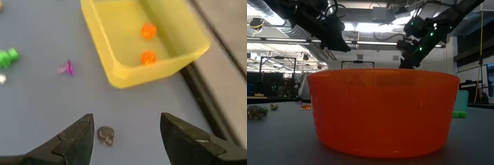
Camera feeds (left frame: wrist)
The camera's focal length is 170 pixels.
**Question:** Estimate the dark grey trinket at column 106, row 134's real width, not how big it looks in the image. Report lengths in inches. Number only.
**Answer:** 0.8

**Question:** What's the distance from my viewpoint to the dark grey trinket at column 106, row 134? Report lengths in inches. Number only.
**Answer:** 8.2

